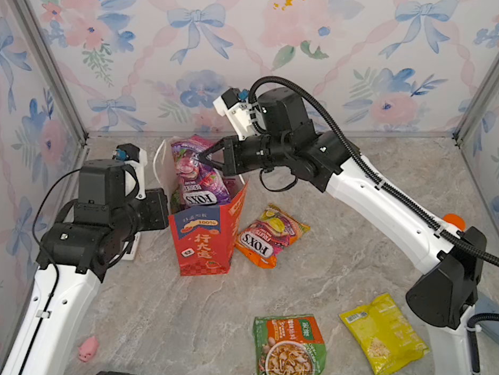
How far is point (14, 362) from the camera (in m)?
0.41
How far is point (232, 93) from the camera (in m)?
0.69
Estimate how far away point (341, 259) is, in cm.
96.9
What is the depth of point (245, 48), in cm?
104.7
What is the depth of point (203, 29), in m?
1.01
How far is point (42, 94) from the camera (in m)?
1.07
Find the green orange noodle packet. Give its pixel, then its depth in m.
(287, 346), 0.833 m
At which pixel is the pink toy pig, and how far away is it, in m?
(87, 350), 0.812 m
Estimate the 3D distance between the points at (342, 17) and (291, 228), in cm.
53.7
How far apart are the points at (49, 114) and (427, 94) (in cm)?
107.7
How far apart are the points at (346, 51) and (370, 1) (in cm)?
13.9
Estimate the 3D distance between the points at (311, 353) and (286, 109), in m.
0.53
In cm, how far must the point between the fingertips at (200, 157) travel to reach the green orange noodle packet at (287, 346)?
43.5
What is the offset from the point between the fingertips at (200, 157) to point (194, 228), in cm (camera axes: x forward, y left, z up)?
5.1, 1.8, -14.0
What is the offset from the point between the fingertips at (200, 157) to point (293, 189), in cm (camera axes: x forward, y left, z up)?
-5.1, -16.8, -5.7
